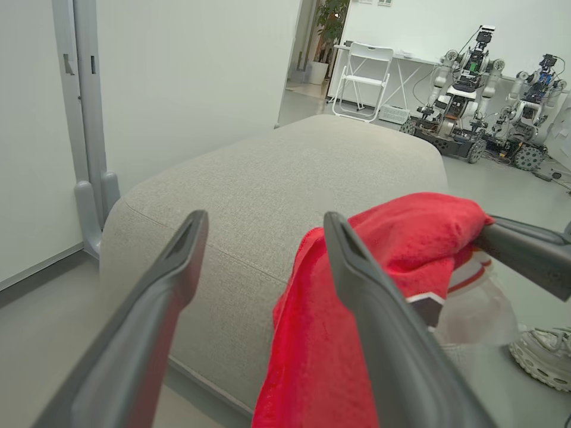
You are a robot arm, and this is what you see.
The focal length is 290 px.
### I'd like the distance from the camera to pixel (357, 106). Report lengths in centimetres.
Along the camera's viewing axis, pixel (357, 106) is 324.7cm out.

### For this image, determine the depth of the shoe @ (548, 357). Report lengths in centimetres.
The depth of the shoe @ (548, 357) is 66.9cm.

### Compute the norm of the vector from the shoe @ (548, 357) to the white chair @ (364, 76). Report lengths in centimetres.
As the crow flies, the shoe @ (548, 357) to the white chair @ (364, 76) is 292.9cm.

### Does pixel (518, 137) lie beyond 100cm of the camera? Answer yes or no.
yes

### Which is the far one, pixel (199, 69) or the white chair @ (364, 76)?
Comparing how far pixel (199, 69) and the white chair @ (364, 76) are from the camera, the farther is the white chair @ (364, 76).

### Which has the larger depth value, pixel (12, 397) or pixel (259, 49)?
Between pixel (12, 397) and pixel (259, 49), the object deeper in the scene is pixel (259, 49).

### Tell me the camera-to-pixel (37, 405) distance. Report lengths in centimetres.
The camera is separated from pixel (37, 405) by 40.0cm.

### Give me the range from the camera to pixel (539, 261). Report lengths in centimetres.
Pixel (539, 261) is at a depth of 16.4cm.

